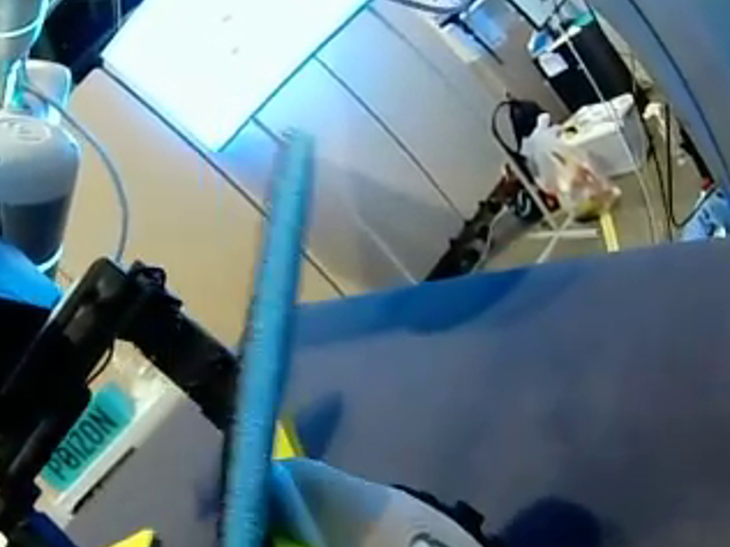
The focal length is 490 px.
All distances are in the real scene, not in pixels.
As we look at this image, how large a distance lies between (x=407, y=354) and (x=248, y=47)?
162.9cm

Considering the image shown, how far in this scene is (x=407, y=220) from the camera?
2.45 meters

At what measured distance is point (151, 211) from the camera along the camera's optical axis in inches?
76.63

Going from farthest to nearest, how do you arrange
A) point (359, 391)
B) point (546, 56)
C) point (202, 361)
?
1. point (546, 56)
2. point (359, 391)
3. point (202, 361)

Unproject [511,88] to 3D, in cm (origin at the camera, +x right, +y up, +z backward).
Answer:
(87.2, 102.4, -252.4)

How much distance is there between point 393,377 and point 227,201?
5.966ft

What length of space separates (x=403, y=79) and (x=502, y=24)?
2.193 ft

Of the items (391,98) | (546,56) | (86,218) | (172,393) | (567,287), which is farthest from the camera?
(391,98)

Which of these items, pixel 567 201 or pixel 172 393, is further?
pixel 567 201

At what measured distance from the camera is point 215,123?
1.76 metres

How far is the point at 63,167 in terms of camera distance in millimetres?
287

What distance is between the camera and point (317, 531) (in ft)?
0.35

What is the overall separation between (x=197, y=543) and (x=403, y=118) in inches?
93.40

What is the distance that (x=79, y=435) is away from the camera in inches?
55.34

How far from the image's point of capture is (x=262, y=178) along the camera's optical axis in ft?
6.71

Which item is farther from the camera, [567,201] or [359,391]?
[567,201]

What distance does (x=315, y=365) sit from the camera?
0.53 metres

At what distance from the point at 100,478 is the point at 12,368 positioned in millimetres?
1605

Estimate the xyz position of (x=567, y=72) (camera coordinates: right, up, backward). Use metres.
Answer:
(1.027, 0.961, -2.073)

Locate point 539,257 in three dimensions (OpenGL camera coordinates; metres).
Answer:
(0.755, 0.088, -2.007)

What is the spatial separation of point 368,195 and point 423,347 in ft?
6.66

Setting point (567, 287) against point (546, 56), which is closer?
point (567, 287)

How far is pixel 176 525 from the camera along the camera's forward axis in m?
0.42
